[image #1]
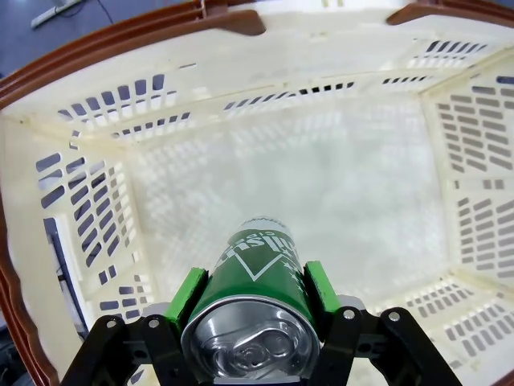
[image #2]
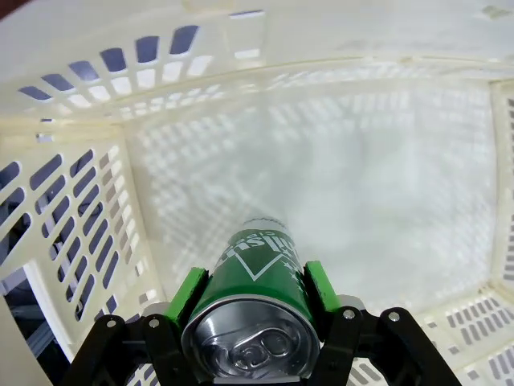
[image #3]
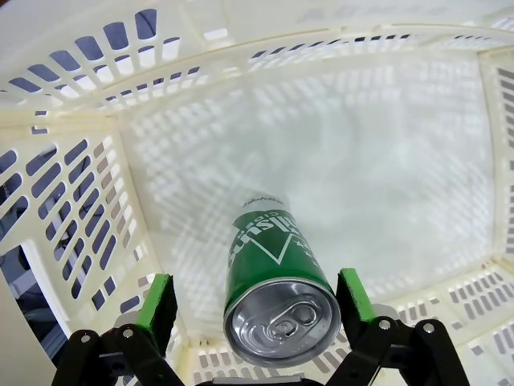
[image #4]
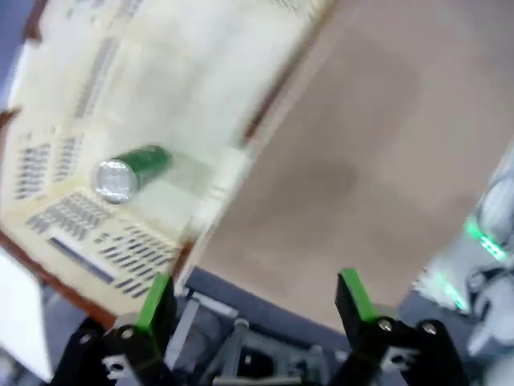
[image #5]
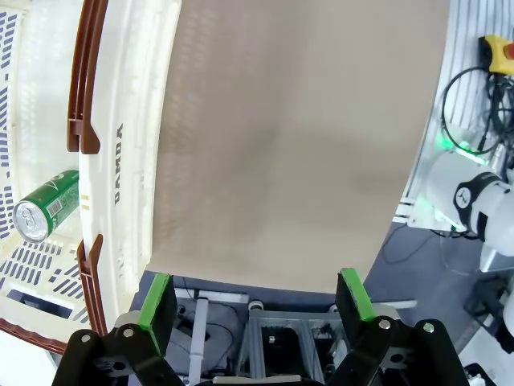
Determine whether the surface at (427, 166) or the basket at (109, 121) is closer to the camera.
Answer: the basket at (109, 121)
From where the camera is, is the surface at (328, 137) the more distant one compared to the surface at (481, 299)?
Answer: nope
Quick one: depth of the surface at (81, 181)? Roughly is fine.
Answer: 17cm
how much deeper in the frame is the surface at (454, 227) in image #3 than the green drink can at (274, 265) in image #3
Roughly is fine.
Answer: 12cm
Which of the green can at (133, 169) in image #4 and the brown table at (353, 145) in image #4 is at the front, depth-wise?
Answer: the green can
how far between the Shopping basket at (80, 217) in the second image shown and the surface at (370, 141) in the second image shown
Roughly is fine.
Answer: 22cm
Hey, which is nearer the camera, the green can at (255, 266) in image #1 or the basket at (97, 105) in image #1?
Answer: the green can
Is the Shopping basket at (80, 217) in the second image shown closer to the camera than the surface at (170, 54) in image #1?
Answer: nope
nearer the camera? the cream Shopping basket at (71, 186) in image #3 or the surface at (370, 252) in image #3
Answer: the cream Shopping basket at (71, 186) in image #3
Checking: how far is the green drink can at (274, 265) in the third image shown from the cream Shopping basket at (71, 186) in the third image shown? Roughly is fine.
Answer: 13cm
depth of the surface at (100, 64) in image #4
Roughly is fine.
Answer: 32cm
